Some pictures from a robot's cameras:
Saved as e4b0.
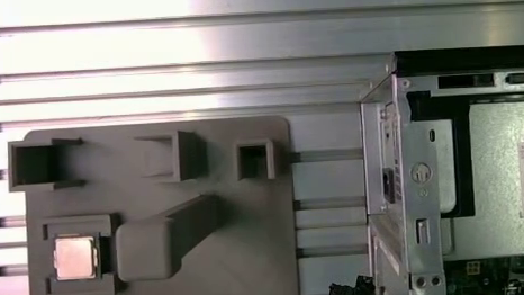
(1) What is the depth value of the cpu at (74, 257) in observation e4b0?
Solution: Somewhere near 13.8 inches.
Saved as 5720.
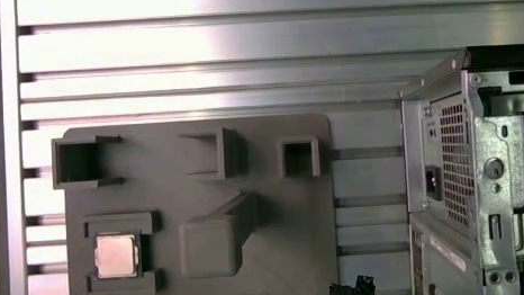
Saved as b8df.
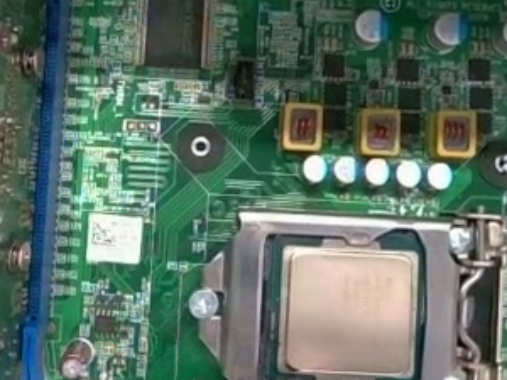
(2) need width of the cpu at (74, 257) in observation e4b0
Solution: roughly 1.3 inches
